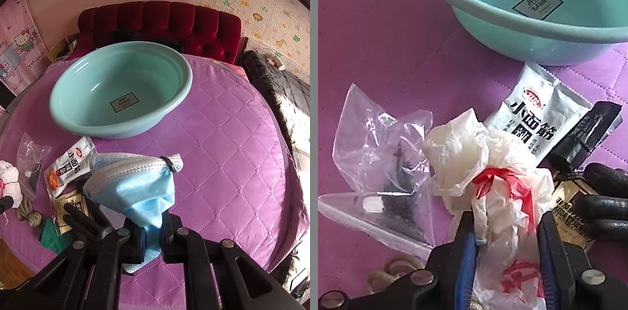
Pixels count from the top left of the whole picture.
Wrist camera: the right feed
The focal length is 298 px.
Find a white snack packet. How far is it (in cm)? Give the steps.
Location: (539, 115)
Edge pixels: (509, 93), (565, 134)
Size in pixels = √((565 − 509)² + (134 − 93)²) = 69 px
Actual size ≈ 5.9 cm
Depth = focal length × actual size ÷ size in pixels = 298 × 5.9 ÷ 69 = 25.5 cm
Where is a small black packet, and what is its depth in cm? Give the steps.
Location: (588, 130)
Edge pixels: (573, 127), (595, 148)
Size in pixels = √((595 − 573)² + (148 − 127)²) = 30 px
Actual size ≈ 2.6 cm
Depth = focal length × actual size ÷ size in pixels = 298 × 2.6 ÷ 30 = 25.8 cm
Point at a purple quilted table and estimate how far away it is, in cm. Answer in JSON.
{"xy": [326, 43], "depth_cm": 28.4}
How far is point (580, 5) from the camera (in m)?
0.340
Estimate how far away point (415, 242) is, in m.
0.213
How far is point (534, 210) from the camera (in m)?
0.112
